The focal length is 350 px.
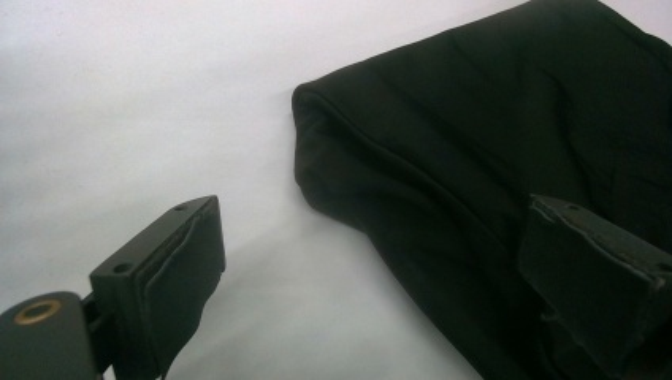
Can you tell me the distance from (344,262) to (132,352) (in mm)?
78

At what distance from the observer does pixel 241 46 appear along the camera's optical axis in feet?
0.524

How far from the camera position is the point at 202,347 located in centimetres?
10.9

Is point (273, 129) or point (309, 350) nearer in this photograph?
point (309, 350)

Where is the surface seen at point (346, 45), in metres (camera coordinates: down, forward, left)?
(-0.073, 0.172, -0.005)

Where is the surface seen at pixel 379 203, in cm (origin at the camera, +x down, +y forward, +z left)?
(0.5, 12.1, -1.5)

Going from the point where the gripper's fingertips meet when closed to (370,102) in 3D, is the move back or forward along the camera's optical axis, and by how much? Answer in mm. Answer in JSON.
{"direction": "forward", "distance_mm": 32}

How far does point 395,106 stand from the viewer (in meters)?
0.149

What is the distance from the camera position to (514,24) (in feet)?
0.604

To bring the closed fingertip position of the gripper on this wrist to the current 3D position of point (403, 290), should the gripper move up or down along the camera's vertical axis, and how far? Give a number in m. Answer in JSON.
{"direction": "down", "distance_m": 0.026}

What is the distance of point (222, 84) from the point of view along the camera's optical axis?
0.150 metres

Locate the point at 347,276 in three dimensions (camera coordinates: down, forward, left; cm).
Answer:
(3.1, 12.6, -0.4)

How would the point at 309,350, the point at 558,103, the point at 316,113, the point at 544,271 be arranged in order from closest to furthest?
the point at 544,271 → the point at 309,350 → the point at 316,113 → the point at 558,103

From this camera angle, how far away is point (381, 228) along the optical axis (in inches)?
4.57

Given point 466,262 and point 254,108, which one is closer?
point 466,262

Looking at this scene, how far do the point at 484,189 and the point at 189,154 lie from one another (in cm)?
11.7

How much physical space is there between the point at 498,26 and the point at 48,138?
0.697 ft

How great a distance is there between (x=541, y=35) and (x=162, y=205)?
8.08 inches

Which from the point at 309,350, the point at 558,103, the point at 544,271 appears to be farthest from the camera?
the point at 558,103

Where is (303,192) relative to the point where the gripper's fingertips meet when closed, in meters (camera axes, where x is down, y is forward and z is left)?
(-0.007, 0.014, 0.022)

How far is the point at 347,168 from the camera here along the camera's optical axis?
124 mm

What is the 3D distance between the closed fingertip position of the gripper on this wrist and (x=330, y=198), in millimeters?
14

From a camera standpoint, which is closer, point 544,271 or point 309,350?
point 544,271

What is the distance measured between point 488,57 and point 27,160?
203 millimetres

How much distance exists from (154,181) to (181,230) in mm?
64

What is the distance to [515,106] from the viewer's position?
165 mm

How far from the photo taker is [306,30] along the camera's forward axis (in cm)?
17.1
